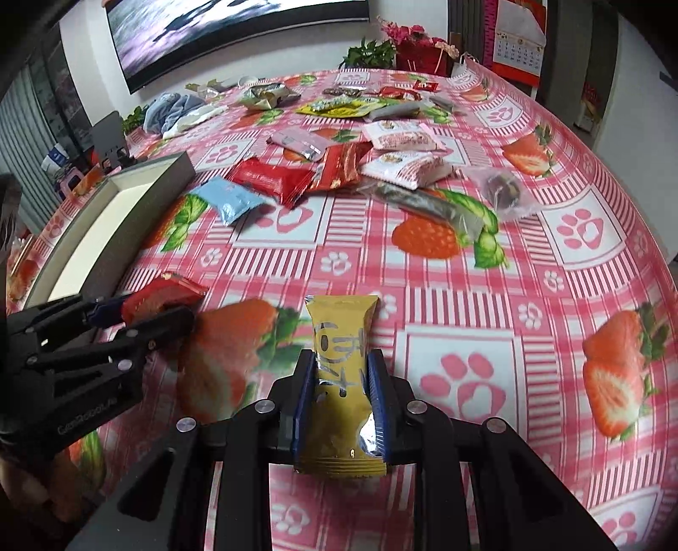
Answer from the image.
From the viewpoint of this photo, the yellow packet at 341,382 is 3.9 in away.
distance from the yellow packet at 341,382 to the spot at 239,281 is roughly 3.4 in
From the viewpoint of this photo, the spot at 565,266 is 5.0 in away.
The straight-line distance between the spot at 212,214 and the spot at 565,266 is 10.3 in.
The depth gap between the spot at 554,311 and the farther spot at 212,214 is 2.8 in.
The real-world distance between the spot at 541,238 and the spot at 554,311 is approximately 2.3 in.
